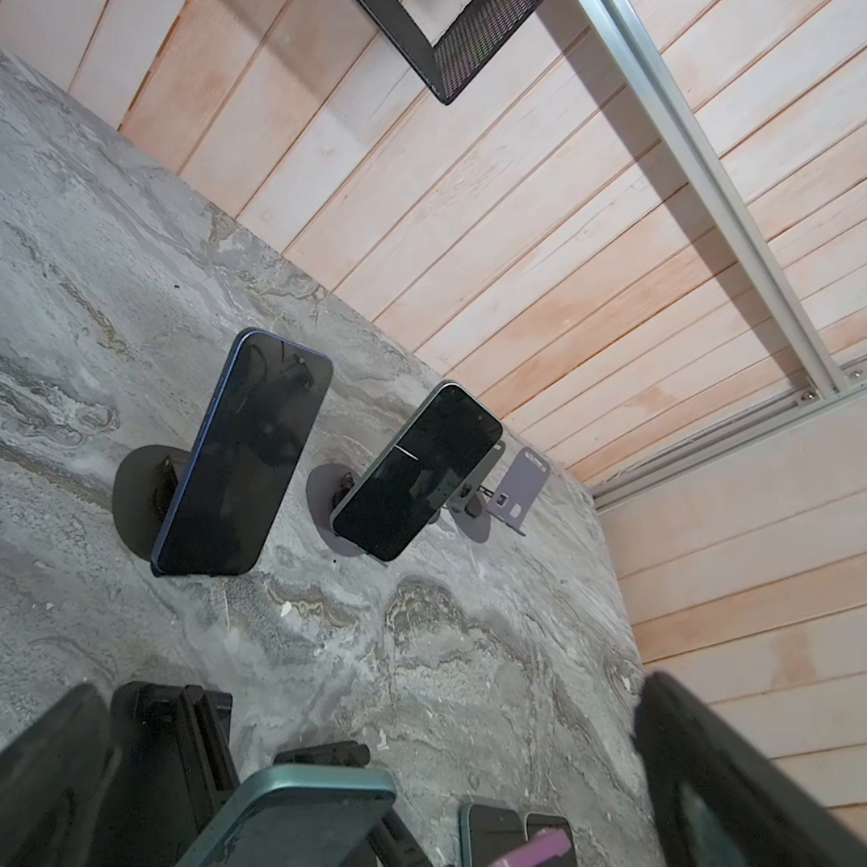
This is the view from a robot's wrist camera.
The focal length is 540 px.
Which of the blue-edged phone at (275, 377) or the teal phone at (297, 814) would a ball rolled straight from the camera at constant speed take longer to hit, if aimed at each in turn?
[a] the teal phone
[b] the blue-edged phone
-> b
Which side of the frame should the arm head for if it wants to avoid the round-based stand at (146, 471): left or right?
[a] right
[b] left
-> a
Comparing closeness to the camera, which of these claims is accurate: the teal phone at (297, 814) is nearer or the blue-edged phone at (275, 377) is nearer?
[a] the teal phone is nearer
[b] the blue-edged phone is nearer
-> a
